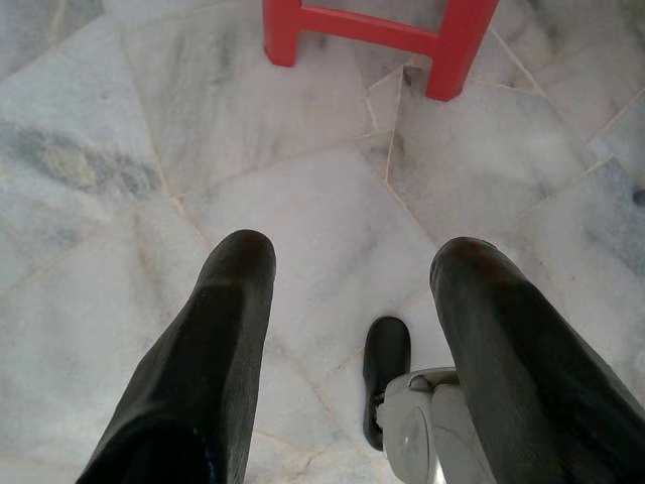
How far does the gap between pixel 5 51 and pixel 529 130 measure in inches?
35.76

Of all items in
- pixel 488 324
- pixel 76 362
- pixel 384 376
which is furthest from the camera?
pixel 76 362

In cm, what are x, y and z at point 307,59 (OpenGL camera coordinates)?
(-3.4, 31.0, -69.6)

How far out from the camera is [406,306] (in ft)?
2.11

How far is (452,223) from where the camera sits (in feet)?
2.16

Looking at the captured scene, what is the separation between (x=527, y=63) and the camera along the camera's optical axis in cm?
69.8

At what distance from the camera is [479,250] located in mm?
93

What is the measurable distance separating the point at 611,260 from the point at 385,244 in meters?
0.37

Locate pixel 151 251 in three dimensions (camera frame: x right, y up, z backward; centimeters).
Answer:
(-28.4, -1.6, -65.7)

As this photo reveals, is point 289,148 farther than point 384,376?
Yes

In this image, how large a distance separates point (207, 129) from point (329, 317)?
369mm

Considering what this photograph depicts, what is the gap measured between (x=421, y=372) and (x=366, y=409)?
28.1 cm

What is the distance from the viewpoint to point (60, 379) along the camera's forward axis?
634mm

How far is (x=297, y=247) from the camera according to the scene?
25.77 inches

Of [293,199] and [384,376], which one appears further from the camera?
[293,199]

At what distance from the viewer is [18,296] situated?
651 millimetres

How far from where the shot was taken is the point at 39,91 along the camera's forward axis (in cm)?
69.4

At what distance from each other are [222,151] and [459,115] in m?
0.40

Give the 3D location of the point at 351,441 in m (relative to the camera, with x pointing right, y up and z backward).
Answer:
(0.035, -0.302, -0.617)

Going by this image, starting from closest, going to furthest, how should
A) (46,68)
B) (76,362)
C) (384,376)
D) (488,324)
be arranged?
(488,324) < (384,376) < (76,362) < (46,68)

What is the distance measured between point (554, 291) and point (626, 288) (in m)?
0.12

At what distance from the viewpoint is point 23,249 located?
2.167 ft
